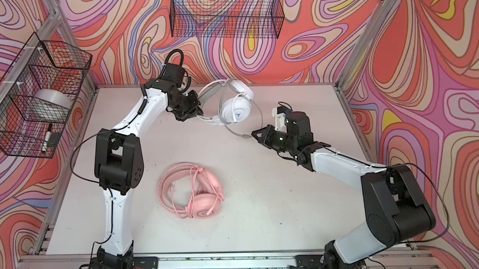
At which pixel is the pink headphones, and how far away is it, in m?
(207, 199), 0.794 m
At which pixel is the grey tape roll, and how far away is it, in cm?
(58, 98), 75.1 cm
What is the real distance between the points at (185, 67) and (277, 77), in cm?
44.8
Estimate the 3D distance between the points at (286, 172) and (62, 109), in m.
0.77
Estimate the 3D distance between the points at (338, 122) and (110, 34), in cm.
102.8
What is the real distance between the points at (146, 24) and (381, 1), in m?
0.90
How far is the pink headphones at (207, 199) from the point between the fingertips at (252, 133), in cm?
28.4
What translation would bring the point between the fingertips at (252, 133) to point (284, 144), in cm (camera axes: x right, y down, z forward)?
7.5, 2.4, -12.3
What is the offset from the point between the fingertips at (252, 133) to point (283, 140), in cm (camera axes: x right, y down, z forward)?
6.9, 0.9, -13.2
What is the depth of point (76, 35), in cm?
105.5
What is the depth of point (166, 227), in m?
0.83
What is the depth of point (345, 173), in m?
0.57
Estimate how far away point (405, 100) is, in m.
0.88
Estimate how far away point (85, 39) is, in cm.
107.3
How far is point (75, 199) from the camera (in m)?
0.88
